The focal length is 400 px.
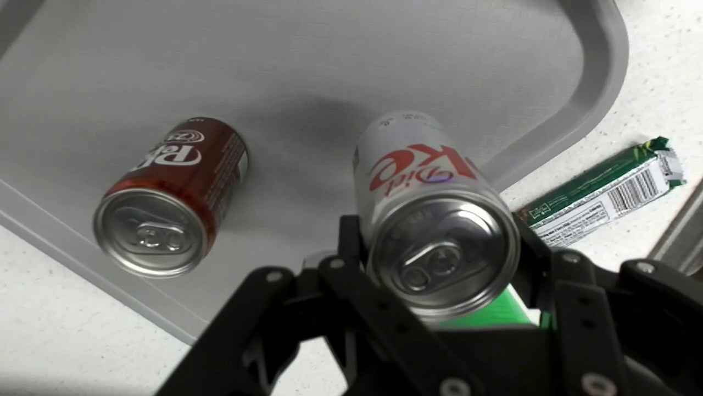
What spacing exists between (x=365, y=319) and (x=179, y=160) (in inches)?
6.51

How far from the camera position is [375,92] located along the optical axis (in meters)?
0.273

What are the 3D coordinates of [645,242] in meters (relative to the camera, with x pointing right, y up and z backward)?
(0.249, -0.043, -0.345)

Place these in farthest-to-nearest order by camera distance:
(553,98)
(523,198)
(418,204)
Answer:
(523,198), (553,98), (418,204)

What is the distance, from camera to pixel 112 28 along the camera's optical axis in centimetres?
24.9

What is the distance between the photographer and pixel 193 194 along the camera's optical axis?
0.655ft

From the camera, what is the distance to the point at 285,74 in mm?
266

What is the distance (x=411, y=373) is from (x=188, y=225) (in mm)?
158

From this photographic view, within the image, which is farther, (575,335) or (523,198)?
(523,198)

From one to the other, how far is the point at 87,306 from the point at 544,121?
413 mm

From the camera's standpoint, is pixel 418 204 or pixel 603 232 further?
pixel 603 232

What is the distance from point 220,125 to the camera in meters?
0.269

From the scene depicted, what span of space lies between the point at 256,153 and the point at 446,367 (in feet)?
0.800

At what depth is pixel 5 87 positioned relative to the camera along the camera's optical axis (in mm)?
264

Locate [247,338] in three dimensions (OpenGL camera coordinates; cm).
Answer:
(-2.5, -3.3, -9.2)

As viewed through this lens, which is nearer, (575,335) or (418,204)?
(575,335)

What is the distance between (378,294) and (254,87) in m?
0.209

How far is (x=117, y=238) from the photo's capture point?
0.658 feet

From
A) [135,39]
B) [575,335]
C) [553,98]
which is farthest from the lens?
[553,98]

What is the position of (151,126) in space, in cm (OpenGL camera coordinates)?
(-14.2, 4.7, -28.0)

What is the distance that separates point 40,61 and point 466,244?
28.6 cm

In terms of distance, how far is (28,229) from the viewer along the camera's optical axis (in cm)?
30.1

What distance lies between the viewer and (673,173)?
0.294 meters
